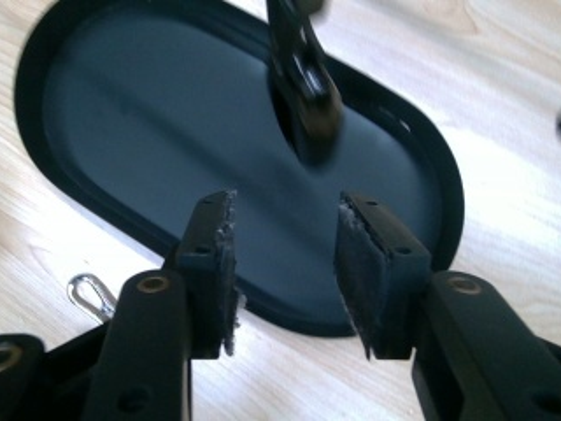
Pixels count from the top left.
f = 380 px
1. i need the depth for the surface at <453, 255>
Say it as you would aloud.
Twenty-three centimetres.
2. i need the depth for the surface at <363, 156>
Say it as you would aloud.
Twenty-six centimetres.
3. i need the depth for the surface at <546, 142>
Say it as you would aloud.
Twenty-five centimetres.
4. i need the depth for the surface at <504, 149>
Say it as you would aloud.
Twenty-five centimetres.
